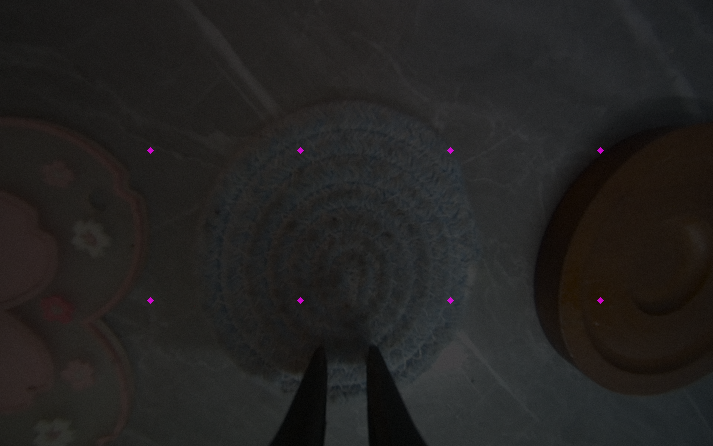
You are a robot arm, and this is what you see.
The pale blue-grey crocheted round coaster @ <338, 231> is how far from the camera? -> 9.0cm
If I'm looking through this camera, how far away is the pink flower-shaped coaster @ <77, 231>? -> 8.4cm
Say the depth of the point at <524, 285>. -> 10.7cm
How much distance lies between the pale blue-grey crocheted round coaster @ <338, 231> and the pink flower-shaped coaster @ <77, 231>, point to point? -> 8.8cm
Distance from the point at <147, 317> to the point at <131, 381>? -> 2.6cm
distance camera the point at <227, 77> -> 8.2cm
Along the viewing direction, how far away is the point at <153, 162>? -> 8.4cm
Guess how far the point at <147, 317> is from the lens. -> 9.3cm
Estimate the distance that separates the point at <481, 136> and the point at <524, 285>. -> 6.3cm
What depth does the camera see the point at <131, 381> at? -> 9.6cm
